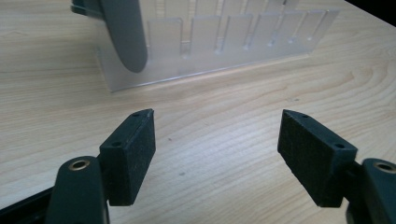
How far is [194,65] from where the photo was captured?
21.4 cm

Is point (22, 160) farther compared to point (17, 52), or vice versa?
point (17, 52)

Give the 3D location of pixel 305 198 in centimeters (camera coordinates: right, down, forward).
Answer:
(8.5, 6.8, 15.8)

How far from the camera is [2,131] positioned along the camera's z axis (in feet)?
0.484

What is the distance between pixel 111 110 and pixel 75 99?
0.034 meters

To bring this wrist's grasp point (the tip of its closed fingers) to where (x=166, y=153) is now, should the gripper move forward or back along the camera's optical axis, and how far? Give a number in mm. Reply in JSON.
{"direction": "forward", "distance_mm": 47}

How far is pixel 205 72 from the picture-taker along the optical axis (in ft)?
0.755

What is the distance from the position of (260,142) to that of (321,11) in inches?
7.41

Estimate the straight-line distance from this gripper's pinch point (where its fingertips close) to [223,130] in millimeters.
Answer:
74

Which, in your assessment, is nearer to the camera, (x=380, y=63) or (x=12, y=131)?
(x=12, y=131)

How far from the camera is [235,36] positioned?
20.9 centimetres

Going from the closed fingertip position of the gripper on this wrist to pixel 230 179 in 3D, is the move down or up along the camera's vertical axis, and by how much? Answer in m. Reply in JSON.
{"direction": "down", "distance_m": 0.045}

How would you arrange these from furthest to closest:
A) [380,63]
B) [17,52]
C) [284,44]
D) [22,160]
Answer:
[380,63] > [284,44] > [17,52] > [22,160]

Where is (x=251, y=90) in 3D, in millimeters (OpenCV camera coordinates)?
(61, -25, 229)

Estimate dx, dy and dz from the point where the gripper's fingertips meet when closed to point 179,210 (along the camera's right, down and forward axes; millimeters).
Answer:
(-22, 59, 23)

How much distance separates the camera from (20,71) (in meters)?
0.185

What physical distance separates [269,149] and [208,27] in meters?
0.123

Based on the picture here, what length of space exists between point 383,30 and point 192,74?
0.493 meters

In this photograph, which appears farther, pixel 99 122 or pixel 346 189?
pixel 99 122

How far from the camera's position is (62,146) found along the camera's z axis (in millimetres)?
148

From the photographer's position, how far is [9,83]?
0.174 meters

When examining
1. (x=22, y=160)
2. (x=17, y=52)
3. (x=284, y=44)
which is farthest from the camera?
(x=284, y=44)

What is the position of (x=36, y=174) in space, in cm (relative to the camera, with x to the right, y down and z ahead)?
(-10.7, 4.2, 13.3)

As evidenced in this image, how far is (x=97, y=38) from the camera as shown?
146 millimetres

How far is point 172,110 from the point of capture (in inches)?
7.44

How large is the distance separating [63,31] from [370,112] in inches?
14.93
